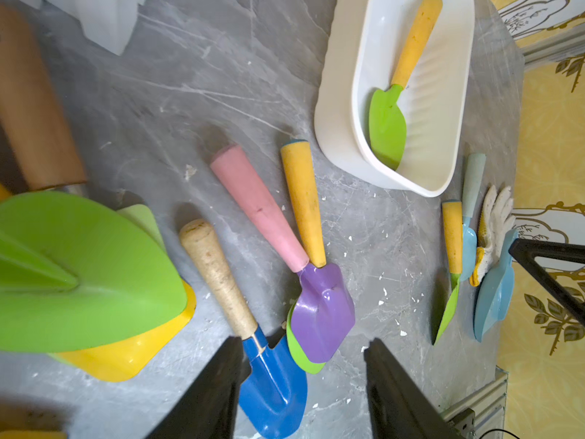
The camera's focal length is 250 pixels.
Input: Which is closer to where the photo was taken from, the purple shovel at (322, 308) or point (53, 309)?
1: the purple shovel at (322, 308)
2: point (53, 309)
Output: 2
Input: What is the depth separation between point (480, 116) and point (548, 218), the farther of the two?
1: 5.8 cm
2: 19.4 cm
3: 10.6 cm
4: 3.2 cm
Output: 3
Input: What is the depth separation between point (168, 172) and point (494, 154), the farther of the two?
1: 17.4 cm
2: 31.7 cm
3: 5.3 cm
4: 9.6 cm
Output: 2
Input: Tell me the distance from the viewpoint to point (29, 77).
1: 16.6 cm
2: 11.5 cm
3: 8.0 cm
4: 23.8 cm
Output: 2
Input: what depth is point (258, 90) at
1: 20.1 cm
2: 4.4 cm
3: 9.4 cm
4: 42.9 cm
Output: 1
